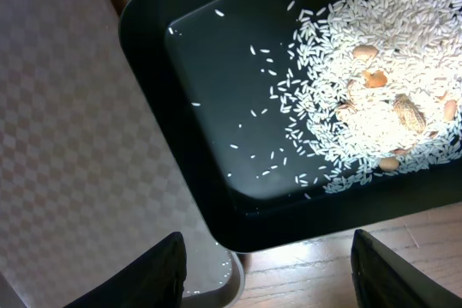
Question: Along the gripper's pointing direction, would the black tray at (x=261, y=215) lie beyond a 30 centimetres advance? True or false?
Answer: False.

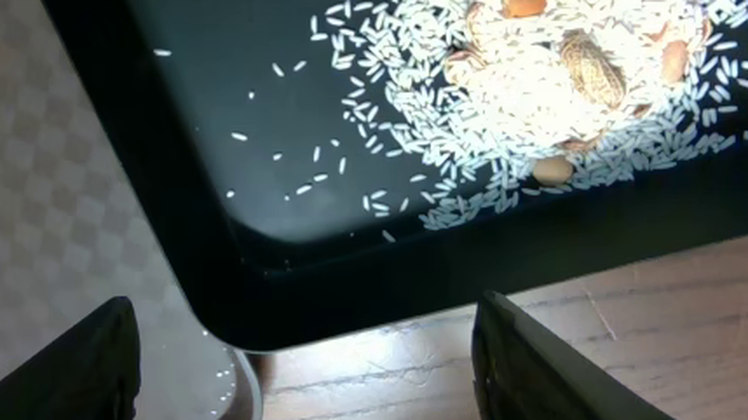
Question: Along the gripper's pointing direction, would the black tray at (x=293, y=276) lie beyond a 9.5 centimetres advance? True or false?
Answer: True.

